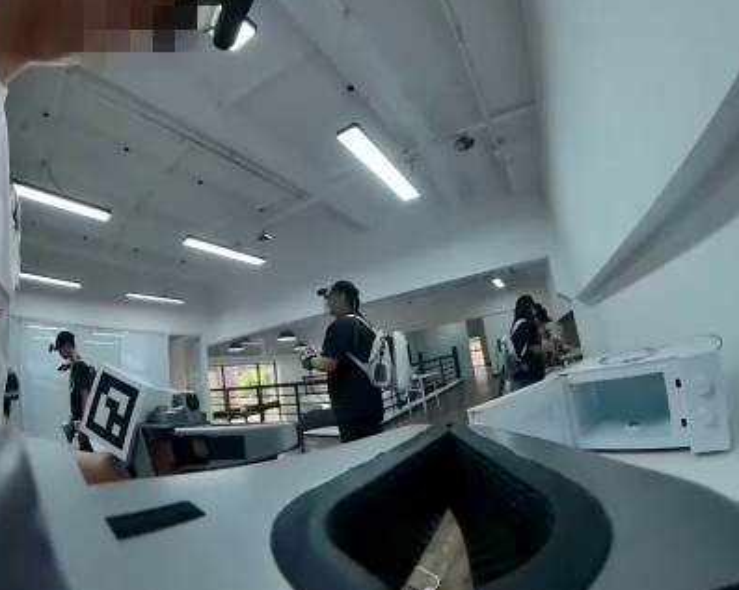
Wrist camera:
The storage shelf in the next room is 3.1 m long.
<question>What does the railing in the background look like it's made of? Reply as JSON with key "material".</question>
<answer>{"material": "metal"}</answer>
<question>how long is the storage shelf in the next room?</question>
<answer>3.1 m</answer>
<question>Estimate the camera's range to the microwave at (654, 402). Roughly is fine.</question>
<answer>0.6 m</answer>
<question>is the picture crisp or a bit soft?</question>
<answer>a bit soft</answer>
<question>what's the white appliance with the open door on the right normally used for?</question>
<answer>heating food</answer>
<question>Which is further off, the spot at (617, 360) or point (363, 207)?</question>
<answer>point (363, 207)</answer>
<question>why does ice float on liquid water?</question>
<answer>Ice is less dense than liquid water because its molecules spread out when it freezes.</answer>
